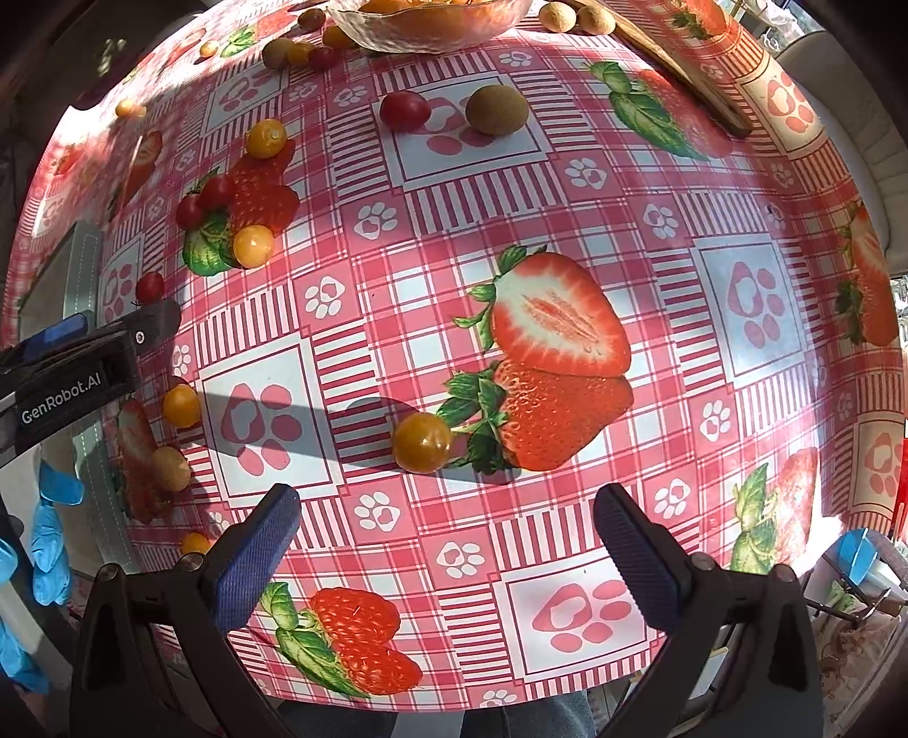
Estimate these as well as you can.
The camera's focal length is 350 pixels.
### If a cover slid in from the right edge of the image, would the yellow tomato at pixel (266, 137) be hidden before or after the orange tomato at pixel (420, 441)?
Options: before | after
after

### A mislabeled point sits on the yellow tomato at pixel (266, 137) although it was supposed to mark the orange tomato at pixel (420, 441). Is the mistake an offset to the left or right?
Options: right | left
left

